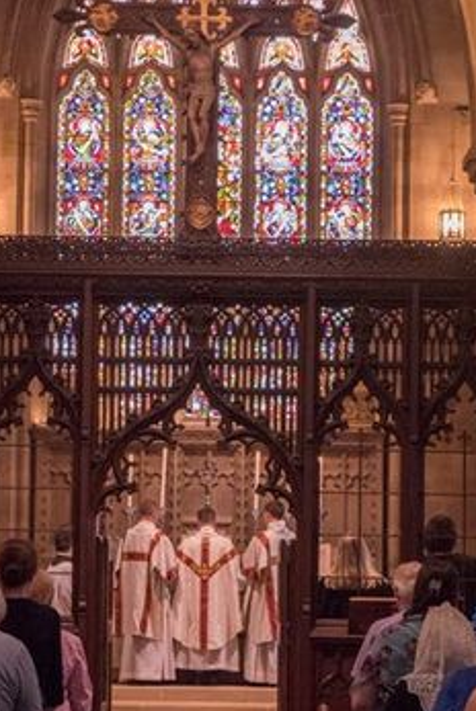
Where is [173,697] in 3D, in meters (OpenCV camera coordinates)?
(-0.55, 2.94, 21.78)

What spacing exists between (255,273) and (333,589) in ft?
7.34

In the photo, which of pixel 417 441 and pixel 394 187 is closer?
pixel 417 441

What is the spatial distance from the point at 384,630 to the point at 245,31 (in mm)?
8123

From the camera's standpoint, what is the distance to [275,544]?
75.8 ft

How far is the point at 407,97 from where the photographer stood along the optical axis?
84.1 ft

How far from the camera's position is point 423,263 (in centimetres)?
1695

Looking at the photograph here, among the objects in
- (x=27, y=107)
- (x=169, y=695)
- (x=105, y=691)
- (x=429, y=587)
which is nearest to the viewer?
(x=429, y=587)

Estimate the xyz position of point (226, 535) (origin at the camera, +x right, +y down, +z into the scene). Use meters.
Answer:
(-0.11, 1.69, 23.84)

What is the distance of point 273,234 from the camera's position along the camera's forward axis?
26.2m

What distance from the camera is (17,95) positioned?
2570cm

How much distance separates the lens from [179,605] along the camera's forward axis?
22806mm

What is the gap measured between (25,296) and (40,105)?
9.12 meters

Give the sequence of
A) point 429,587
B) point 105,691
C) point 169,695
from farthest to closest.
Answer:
point 169,695 > point 105,691 > point 429,587

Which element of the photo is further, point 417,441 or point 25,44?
point 25,44

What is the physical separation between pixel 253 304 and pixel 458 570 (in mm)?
7649

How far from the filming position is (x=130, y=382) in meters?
17.1

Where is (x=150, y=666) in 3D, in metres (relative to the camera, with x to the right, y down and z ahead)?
(-0.78, 2.77, 22.59)

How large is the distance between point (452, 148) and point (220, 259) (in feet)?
29.1

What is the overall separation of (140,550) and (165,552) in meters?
0.22

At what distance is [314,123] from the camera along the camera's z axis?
2646 centimetres

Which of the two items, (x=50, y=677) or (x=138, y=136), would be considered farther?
(x=138, y=136)

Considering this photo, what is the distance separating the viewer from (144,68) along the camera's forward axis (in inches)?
1051
